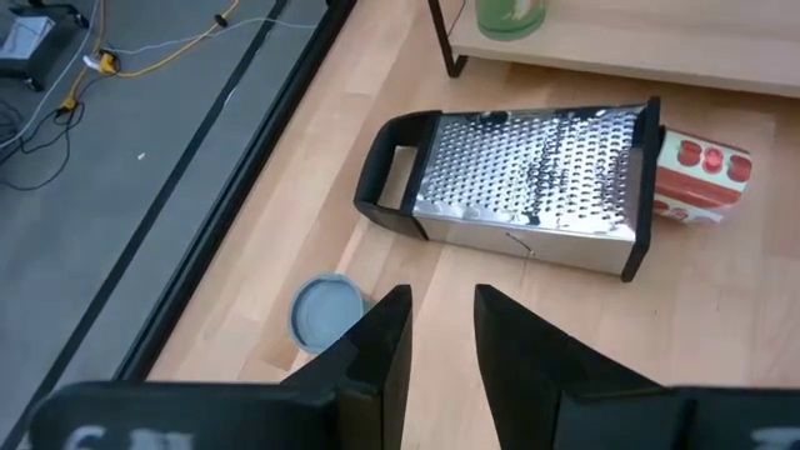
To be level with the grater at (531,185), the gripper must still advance 20.2 cm.
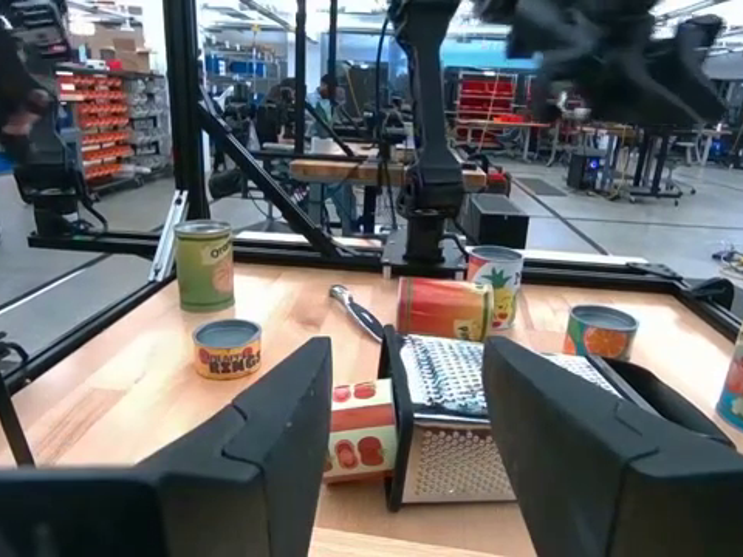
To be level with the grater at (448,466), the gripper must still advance 15.3 cm.
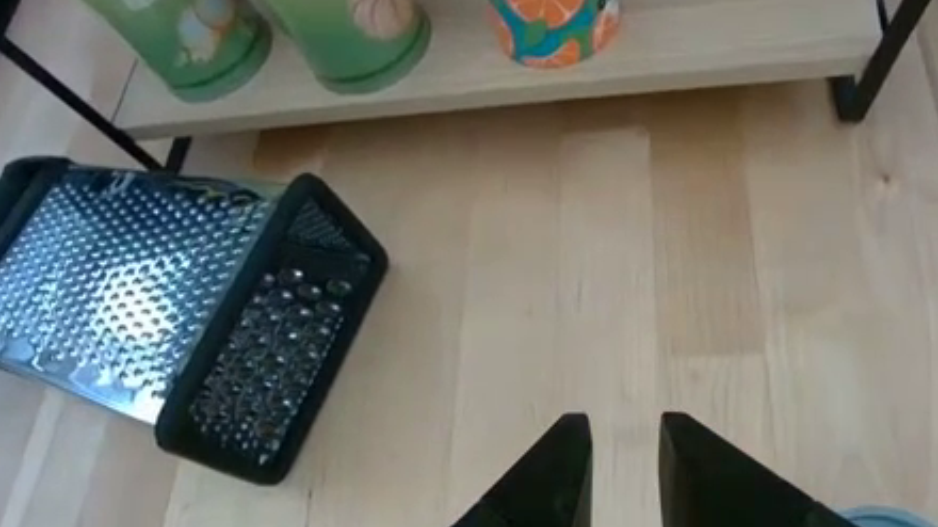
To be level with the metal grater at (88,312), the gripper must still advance 18.7 cm.
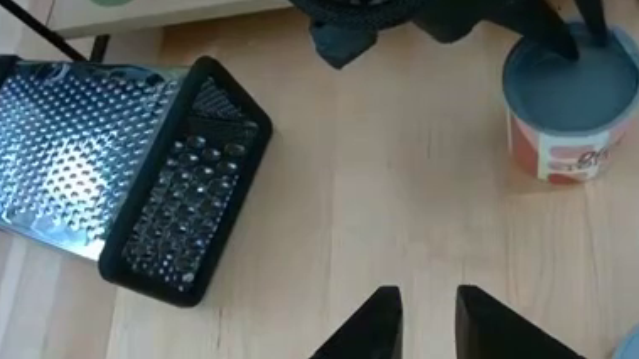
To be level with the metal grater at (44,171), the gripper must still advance 19.5 cm.
